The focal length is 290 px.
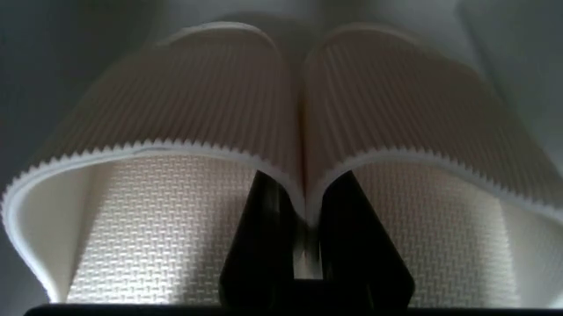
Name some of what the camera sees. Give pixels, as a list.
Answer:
- white slippers [177, 132]

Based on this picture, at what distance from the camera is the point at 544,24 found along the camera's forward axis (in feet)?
0.648
